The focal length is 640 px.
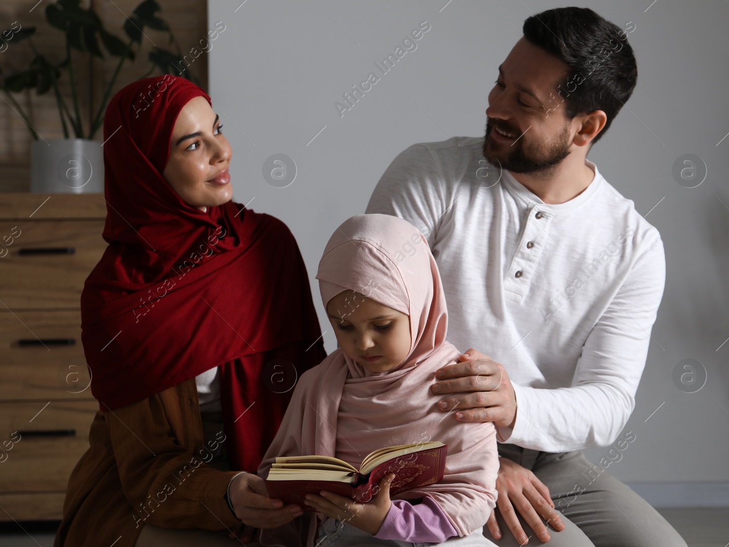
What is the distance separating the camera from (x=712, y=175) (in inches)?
119

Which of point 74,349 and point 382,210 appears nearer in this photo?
point 382,210

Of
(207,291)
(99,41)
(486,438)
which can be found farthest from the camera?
(99,41)

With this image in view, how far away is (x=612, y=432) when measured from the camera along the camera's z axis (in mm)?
1599

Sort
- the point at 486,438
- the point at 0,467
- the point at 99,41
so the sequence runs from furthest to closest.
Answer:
1. the point at 99,41
2. the point at 0,467
3. the point at 486,438

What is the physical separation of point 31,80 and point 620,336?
272cm

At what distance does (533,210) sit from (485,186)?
0.14 m

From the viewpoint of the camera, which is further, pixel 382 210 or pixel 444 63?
pixel 444 63

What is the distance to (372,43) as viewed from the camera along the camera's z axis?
112 inches

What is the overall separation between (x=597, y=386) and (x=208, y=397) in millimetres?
969

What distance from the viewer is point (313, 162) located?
2830 mm

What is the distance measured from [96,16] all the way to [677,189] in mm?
2822

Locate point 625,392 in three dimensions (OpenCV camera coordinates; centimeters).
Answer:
(68, 31, 164)

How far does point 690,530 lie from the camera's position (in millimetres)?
2818

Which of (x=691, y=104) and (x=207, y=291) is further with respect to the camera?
(x=691, y=104)

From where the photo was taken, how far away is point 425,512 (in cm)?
116

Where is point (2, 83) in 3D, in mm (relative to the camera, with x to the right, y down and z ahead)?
(-1744, -916, 3118)

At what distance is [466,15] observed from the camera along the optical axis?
2892 millimetres

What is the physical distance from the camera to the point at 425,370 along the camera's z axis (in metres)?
1.33

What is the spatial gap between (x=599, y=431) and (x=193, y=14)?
2733mm

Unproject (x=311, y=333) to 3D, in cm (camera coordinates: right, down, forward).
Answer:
(-14, 16, 164)

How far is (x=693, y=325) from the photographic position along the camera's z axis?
9.97 feet

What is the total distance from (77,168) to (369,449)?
210 cm
